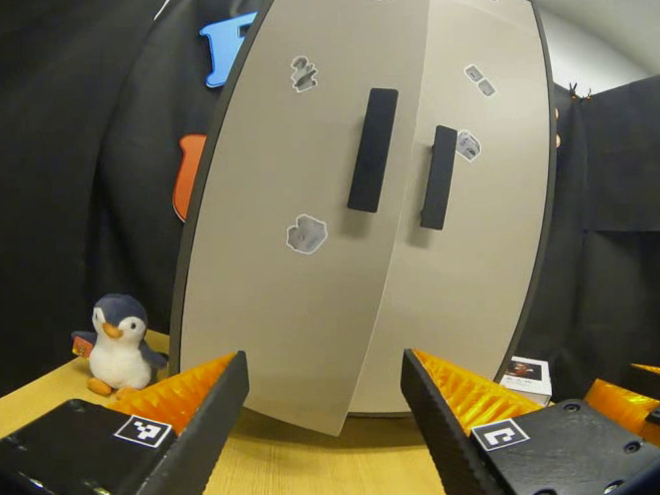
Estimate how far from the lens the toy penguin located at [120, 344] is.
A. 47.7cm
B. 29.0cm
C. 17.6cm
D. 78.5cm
A
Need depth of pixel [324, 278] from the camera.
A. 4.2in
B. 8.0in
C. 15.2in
C
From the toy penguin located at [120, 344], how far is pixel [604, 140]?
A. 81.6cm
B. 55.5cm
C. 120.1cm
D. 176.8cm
D
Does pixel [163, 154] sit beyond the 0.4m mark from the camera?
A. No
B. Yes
B
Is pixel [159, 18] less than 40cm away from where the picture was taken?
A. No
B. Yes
A
